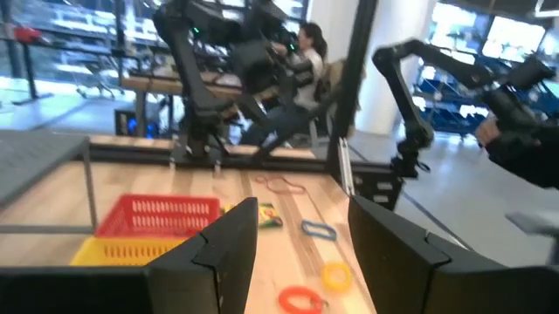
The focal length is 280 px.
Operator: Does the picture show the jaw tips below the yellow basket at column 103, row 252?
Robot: No.
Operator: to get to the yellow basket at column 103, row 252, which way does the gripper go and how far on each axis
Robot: Move the gripper 23.0 cm to the left, 17.0 cm down and 18.8 cm forward.
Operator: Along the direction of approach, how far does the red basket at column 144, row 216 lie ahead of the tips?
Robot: The red basket at column 144, row 216 is 29.8 cm ahead.
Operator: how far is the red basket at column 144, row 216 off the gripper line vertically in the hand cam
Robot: About 18.6 cm down.
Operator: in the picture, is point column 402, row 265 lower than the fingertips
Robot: Yes.
